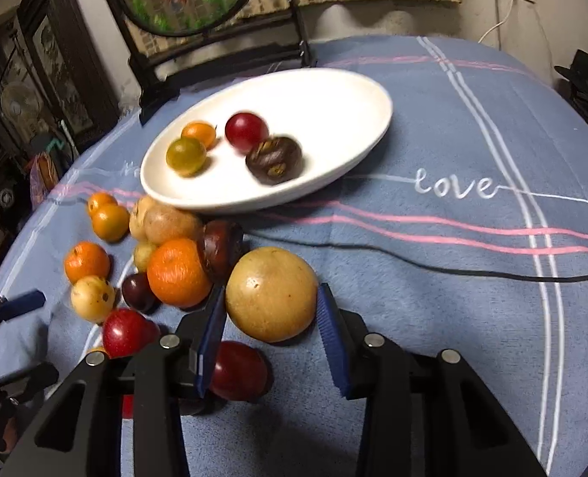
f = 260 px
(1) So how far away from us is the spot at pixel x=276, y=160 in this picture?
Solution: About 186 mm.
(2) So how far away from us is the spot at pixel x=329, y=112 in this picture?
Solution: About 254 mm.
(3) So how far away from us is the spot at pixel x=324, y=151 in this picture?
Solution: About 215 mm.
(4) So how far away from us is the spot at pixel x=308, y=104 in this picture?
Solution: About 276 mm.
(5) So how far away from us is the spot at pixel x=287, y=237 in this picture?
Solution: About 177 mm.
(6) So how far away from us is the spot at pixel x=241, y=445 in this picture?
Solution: About 98 mm.
